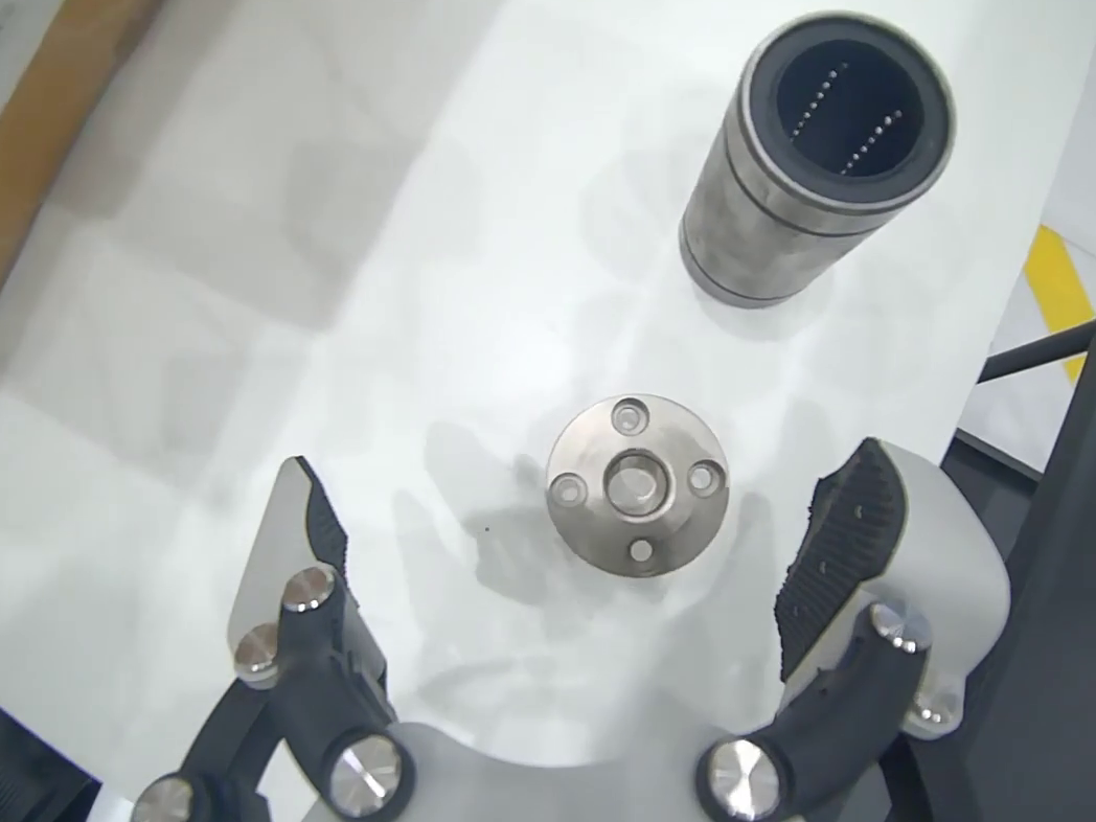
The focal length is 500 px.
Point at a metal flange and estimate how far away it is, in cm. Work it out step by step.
Position in the image: (637, 502)
Endpoints: (547, 490), (729, 482)
Size in the image = sqrt((729 - 547)**2 + (490 - 482)**2) = 182 px
True size ~ 5.6 cm
Distance from the camera = focal length * true size / size in the image = 500 * 5.6 / 182 = 15.4 cm
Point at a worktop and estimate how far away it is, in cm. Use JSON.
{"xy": [241, 321], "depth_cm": 18.3}
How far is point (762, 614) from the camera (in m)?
0.174
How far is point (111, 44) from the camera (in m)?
0.178
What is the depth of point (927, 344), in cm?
17.6
